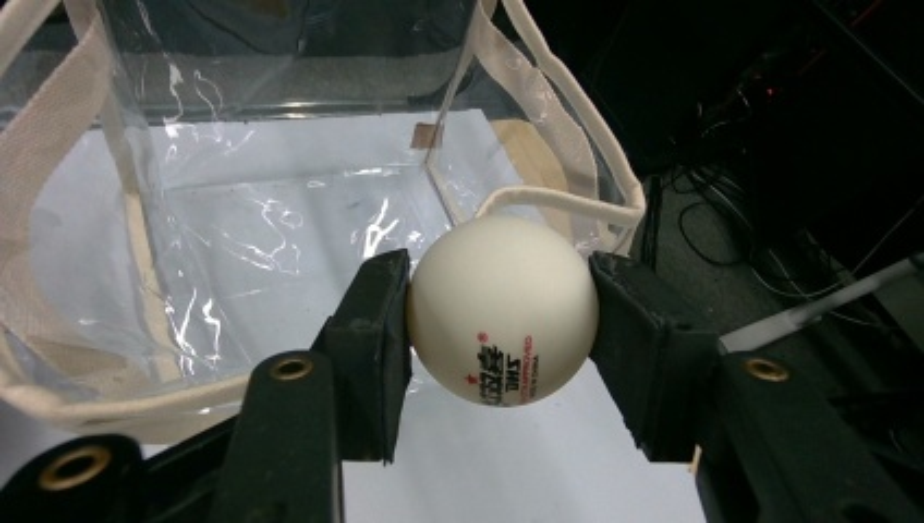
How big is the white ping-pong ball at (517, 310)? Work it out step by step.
Actual size: about 3.6 cm
Edges: (408, 310), (598, 310)
Apparent size = 598 - 408 = 190 px
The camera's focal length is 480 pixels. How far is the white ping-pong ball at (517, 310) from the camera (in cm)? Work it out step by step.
Distance from the camera = focal length * actual size / apparent size = 480 * 3.6 / 190 = 9.1 cm
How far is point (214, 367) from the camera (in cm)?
29.8
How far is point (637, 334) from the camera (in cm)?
7.7
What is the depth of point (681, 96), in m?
1.451
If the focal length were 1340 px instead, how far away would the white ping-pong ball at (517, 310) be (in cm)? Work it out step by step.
Distance from the camera = focal length * actual size / apparent size = 1340 * 3.6 / 190 = 25.4 cm
